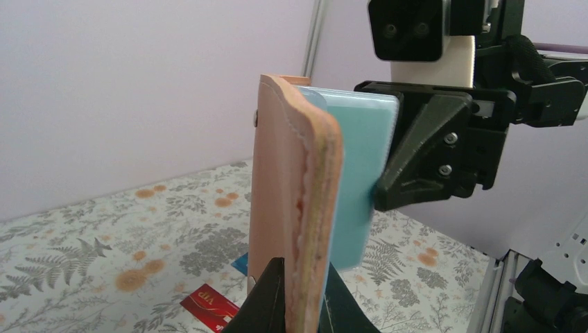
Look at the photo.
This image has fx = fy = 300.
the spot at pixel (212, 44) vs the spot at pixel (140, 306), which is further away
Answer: the spot at pixel (212, 44)
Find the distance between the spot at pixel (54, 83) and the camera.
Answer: 516 mm
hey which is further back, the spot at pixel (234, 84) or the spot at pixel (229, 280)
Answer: the spot at pixel (234, 84)
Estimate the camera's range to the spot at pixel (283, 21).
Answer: 861 mm
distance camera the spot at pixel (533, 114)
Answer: 245 mm
